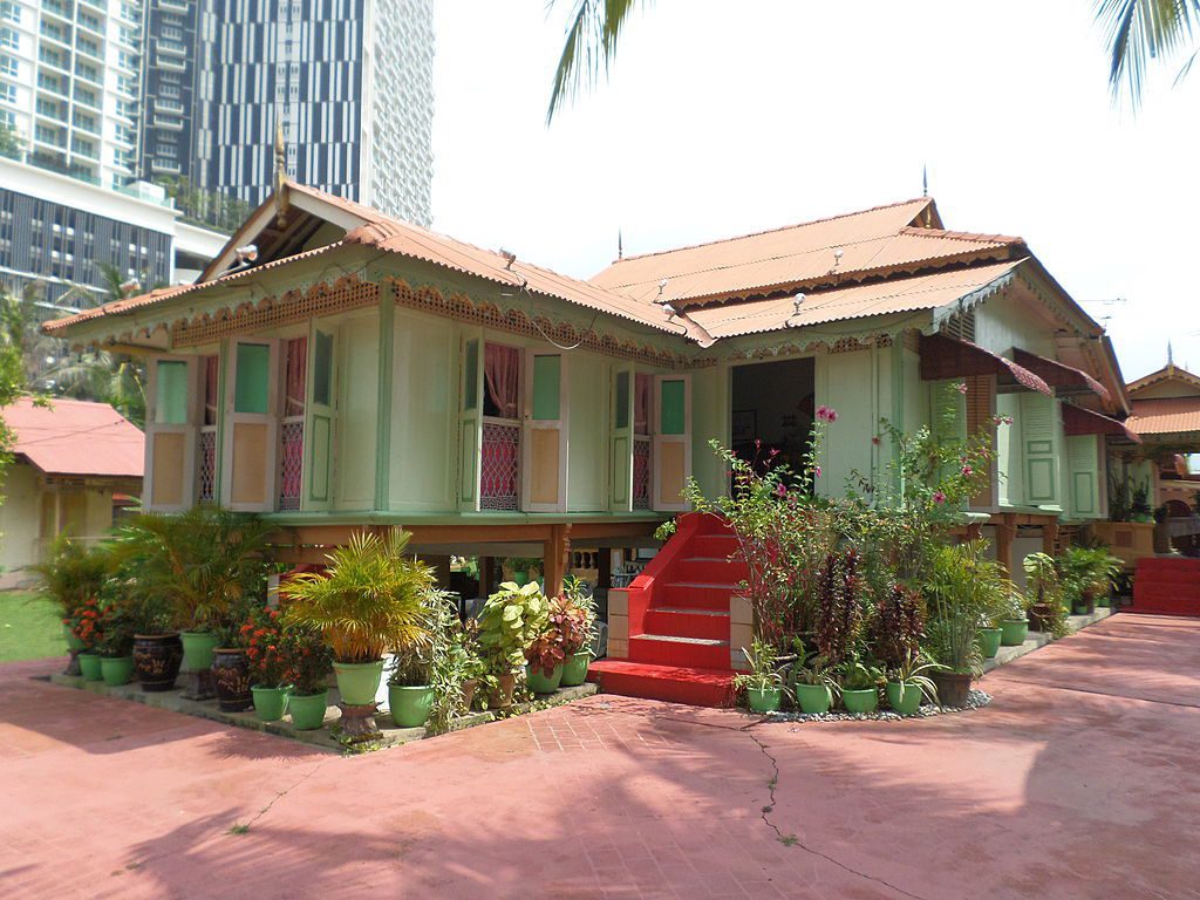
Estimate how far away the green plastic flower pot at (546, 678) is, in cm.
822.7
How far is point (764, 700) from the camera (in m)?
7.797
